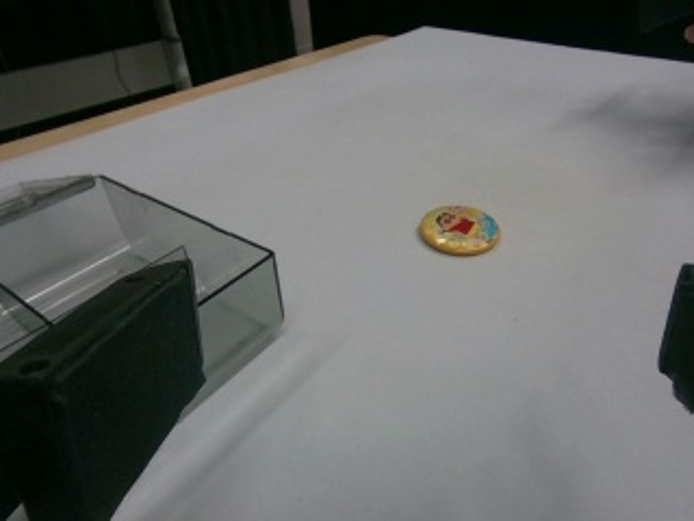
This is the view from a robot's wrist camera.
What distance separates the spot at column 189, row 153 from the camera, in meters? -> The distance from the camera to the spot at column 189, row 153 is 0.370 m.
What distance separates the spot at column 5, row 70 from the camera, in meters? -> The distance from the camera to the spot at column 5, row 70 is 1.519 m.
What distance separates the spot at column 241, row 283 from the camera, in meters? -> The distance from the camera to the spot at column 241, row 283 is 0.170 m.
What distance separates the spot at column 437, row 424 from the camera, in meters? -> The distance from the camera to the spot at column 437, row 424 is 0.168 m.
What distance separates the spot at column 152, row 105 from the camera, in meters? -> The distance from the camera to the spot at column 152, row 105 is 0.526 m.
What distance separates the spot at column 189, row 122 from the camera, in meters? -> The distance from the camera to the spot at column 189, row 122 is 0.423 m.
